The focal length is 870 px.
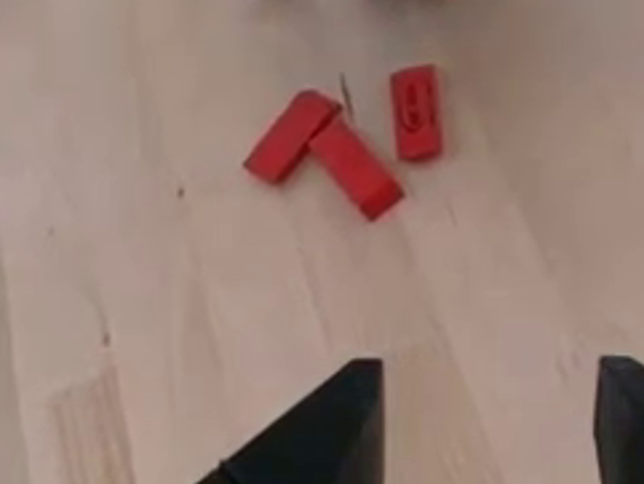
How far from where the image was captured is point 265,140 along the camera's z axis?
40.4 centimetres

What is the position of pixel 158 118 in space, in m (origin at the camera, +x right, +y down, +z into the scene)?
(-0.079, -0.061, 0.441)

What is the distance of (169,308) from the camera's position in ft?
1.294

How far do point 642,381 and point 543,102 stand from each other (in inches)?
11.56

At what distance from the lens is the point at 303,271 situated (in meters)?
0.379

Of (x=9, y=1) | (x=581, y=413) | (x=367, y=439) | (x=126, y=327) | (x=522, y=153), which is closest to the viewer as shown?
(x=367, y=439)

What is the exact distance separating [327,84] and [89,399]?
0.178 metres

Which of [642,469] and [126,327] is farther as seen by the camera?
[126,327]

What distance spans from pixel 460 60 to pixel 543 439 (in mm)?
177

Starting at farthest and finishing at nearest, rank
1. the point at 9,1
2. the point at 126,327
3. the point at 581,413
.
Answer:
1. the point at 9,1
2. the point at 126,327
3. the point at 581,413

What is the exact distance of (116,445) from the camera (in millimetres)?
376

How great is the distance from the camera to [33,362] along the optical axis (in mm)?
408

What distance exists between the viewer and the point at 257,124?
41.9 centimetres

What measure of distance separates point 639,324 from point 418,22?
180mm

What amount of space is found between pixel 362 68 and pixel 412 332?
0.135 metres

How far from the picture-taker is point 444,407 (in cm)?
33.3

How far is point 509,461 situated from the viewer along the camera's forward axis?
0.316 metres

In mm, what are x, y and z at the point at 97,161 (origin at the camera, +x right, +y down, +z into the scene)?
(-109, -39, 443)

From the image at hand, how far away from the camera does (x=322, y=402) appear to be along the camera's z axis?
91 millimetres

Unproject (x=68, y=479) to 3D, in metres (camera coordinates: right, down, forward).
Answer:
(-0.105, 0.100, 0.377)

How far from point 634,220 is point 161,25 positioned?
0.267 m

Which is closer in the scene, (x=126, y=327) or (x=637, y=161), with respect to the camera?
(x=637, y=161)
